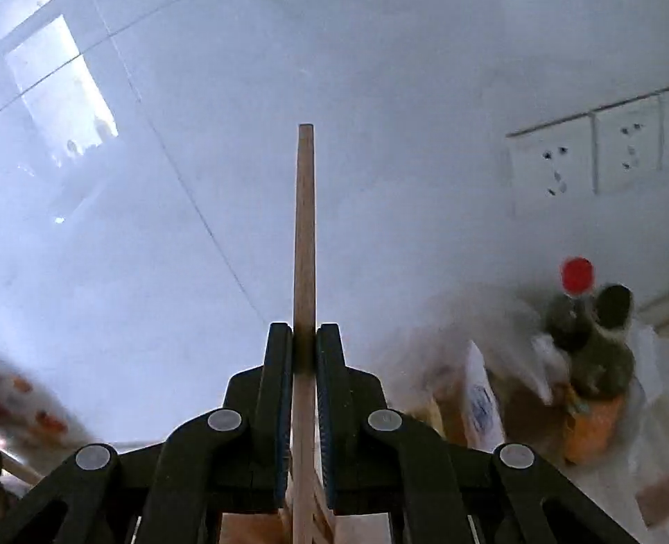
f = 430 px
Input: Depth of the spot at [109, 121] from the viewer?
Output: Close to 11.1 inches.
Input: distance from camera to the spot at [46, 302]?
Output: 15.3 inches.
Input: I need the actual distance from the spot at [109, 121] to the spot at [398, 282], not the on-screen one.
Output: 11.2 inches or so.
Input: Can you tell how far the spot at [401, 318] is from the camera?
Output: About 16.5 inches.
